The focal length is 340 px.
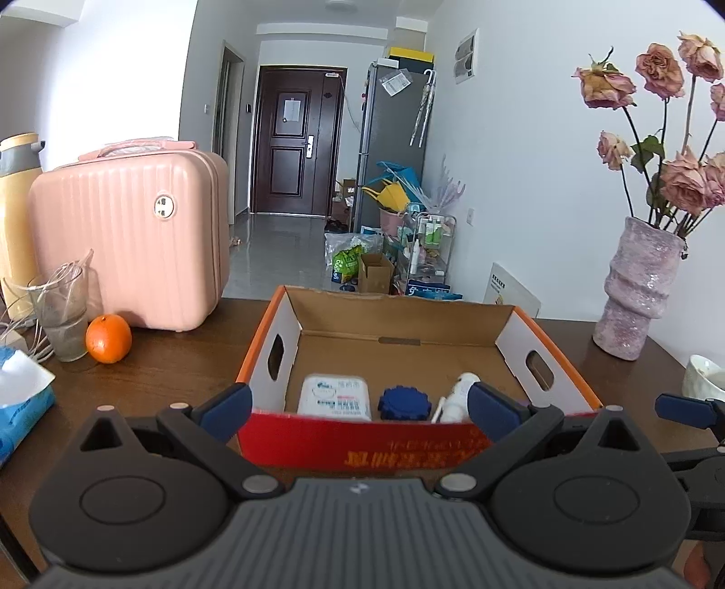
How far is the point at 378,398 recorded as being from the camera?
35.4 centimetres

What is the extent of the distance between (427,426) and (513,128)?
1475 millimetres

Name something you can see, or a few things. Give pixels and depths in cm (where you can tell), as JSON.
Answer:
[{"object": "white container", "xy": [335, 397], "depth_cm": 28.5}, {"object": "open cardboard box", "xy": [375, 446], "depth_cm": 24.0}, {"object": "blue gear-shaped cap", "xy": [403, 404], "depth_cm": 32.3}, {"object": "pink case", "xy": [132, 239], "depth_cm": 33.4}, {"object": "blue tissue pack", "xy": [20, 399]}, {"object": "white bottle", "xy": [455, 399], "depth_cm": 31.8}]

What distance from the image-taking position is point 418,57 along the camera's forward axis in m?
2.399

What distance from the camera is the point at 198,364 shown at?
0.362m

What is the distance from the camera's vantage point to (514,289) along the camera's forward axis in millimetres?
1249

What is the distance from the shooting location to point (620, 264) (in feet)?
1.466

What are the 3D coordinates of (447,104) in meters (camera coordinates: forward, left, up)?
(2.120, -0.625, 1.435)

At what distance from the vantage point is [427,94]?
8.014 feet

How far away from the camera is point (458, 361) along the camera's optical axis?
429 mm

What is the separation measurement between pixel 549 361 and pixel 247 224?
401.6cm

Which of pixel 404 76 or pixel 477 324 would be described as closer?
pixel 477 324

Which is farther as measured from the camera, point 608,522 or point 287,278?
point 287,278

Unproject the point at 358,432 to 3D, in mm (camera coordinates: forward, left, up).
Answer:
(231, 2, -94)

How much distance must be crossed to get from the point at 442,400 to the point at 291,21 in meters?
4.618

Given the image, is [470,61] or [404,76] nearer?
[470,61]

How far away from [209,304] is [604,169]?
3.394 ft

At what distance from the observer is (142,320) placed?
38.4 centimetres
